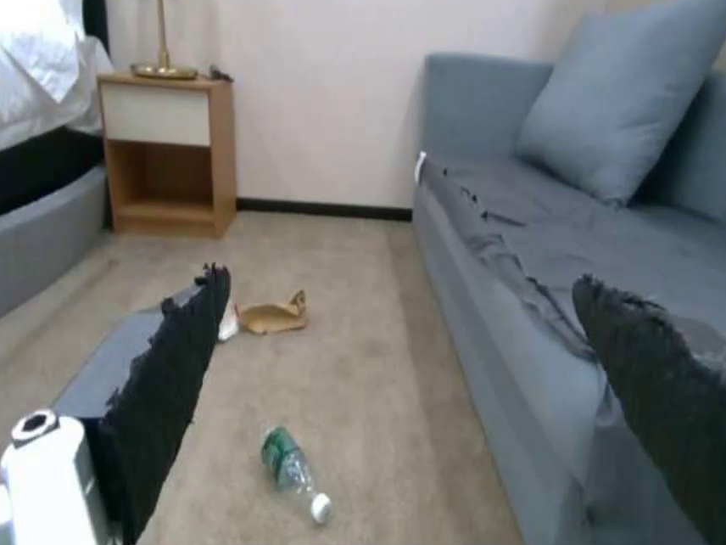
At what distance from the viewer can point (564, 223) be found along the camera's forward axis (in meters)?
0.956

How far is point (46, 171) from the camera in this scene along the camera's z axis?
1.246m

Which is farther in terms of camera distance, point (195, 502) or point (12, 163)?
point (12, 163)

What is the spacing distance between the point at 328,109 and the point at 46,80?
39.48 inches

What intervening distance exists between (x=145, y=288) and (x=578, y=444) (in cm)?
121.8

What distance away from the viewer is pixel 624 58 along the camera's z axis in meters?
1.212

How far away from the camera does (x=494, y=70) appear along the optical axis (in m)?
1.658

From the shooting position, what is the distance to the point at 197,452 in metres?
0.785

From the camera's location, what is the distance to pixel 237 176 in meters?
1.875

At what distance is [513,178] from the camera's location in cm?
128.6

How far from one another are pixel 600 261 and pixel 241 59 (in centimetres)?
153.3

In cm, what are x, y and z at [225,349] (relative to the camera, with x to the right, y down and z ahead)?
(-35.3, 14.9, 105.8)

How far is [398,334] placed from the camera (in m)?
1.188

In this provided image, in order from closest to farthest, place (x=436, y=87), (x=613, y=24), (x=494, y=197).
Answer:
(x=494, y=197), (x=613, y=24), (x=436, y=87)

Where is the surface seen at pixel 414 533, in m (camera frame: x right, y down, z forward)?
(0.087, 0.333, 0.691)

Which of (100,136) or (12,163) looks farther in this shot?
(100,136)

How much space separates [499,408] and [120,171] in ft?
5.001

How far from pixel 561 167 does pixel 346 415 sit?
3.095 ft

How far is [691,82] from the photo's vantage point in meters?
1.077

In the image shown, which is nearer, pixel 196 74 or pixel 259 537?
pixel 259 537

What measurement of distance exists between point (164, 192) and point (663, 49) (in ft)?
5.962

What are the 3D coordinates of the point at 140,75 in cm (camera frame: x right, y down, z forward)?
(-78.8, -52.4, 147.2)

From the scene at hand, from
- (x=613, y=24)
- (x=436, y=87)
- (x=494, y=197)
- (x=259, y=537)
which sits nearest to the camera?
(x=259, y=537)
